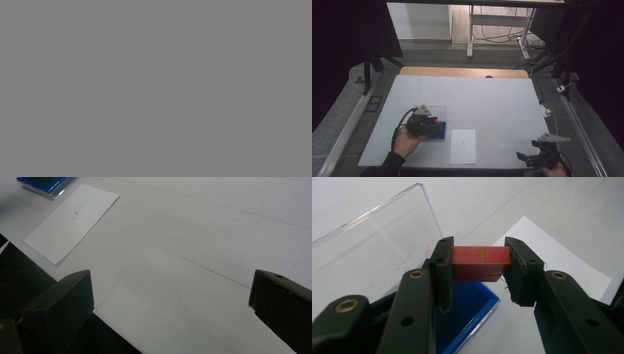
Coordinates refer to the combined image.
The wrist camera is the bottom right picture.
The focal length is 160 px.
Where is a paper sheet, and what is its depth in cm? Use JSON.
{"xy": [566, 262], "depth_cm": 22.5}
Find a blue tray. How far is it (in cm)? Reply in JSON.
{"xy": [470, 306], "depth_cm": 17.3}
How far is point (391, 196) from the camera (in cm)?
24.4
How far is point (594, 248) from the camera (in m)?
0.241
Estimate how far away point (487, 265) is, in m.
0.099
